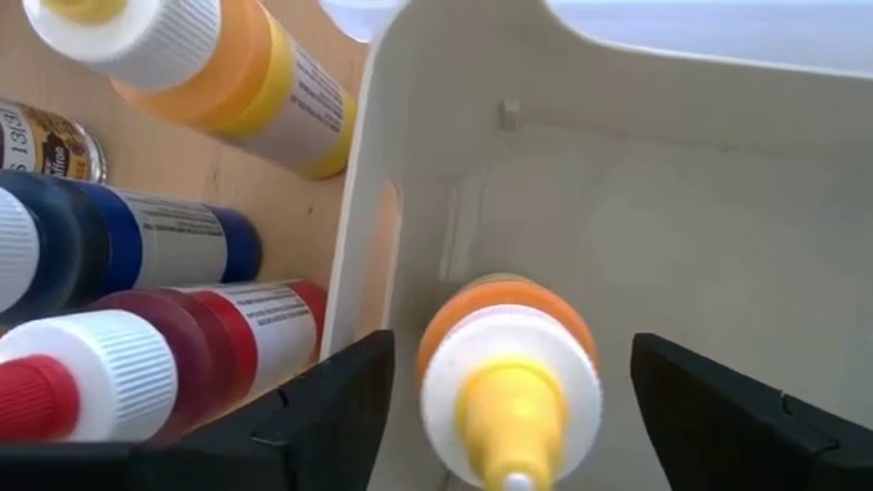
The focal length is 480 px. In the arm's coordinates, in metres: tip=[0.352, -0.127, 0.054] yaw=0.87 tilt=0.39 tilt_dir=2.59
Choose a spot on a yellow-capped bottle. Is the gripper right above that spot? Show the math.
Yellow-capped bottle: pixel (507, 353)
Spot straight below the gripper: (511, 352)
Gap right in the picture ≈ -0.002 m
Gap up in the picture ≈ 0.004 m
Picture right, in the arm's axes = (cos(yaw), sin(yaw)) = (cos(0.87), sin(0.87)) = (0.645, 0.764)
Picture up, in the arm's axes = (-sin(yaw), cos(yaw)) = (-0.764, 0.645)
Move = gap right × picture right + gap up × picture up = -0.002 × (0.645, 0.764) + 0.004 × (-0.764, 0.645) = (-0.004, 0.001) m
Goal = tip + move = (0.352, -0.127) + (-0.004, 0.001) = (0.348, -0.126) m
Distance to move = √((-0.004)² + 0.001²) = 0.004 m
Lined up (within 0.02 m)? 0.004 < 0.02, so yes
